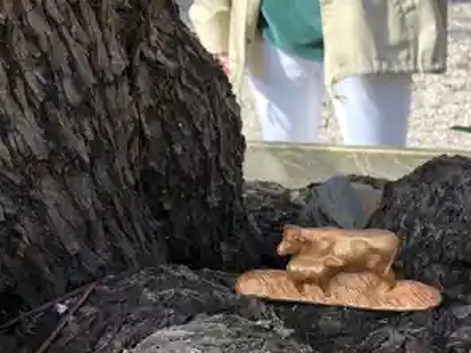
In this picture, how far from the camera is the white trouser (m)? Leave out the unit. 3.28
